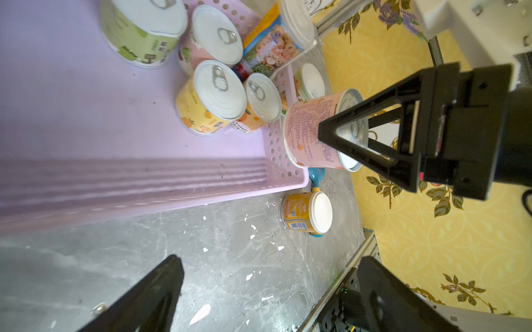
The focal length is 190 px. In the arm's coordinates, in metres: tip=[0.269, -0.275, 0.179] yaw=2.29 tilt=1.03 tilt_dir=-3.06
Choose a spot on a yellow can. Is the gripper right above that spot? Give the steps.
Yellow can: pixel (211, 101)
Going straight down, the gripper lands at: (162, 241)
Offset right in the image ≈ 0.015 m
Offset up in the image ≈ 0.149 m
Image right, in the arm's axes = (cos(yaw), sin(yaw)) = (cos(2.29), sin(2.29)) = (-0.659, 0.752)
Image up, in the arm's axes = (-sin(yaw), cos(yaw)) = (-0.752, -0.659)
Move = offset right × image right + offset up × image up = 0.015 × (-0.659, 0.752) + 0.149 × (-0.752, -0.659) = (-0.122, -0.087) m
Goal = tip + move = (0.269, -0.275) + (-0.122, -0.087) = (0.147, -0.362) m
Length of the move = √((-0.122)² + (-0.087)²) = 0.150 m
Lined up (within 0.02 m)? 0.150 ≥ 0.02, so no
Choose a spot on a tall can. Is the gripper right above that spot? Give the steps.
Tall can: pixel (143, 26)
Going straight down, the gripper lands at: (162, 241)
Offset right in the image ≈ -0.063 m
Offset up in the image ≈ 0.196 m
Image right, in the arm's axes = (cos(yaw), sin(yaw)) = (cos(2.29), sin(2.29)) = (-0.659, 0.752)
Image up, in the arm's axes = (-sin(yaw), cos(yaw)) = (-0.752, -0.659)
Move = offset right × image right + offset up × image up = -0.063 × (-0.659, 0.752) + 0.196 × (-0.752, -0.659) = (-0.106, -0.177) m
Goal = tip + move = (0.269, -0.275) + (-0.106, -0.177) = (0.163, -0.452) m
Length of the move = √((-0.106)² + (-0.177)²) = 0.206 m
Lined up (within 0.02 m)? 0.206 ≥ 0.02, so no
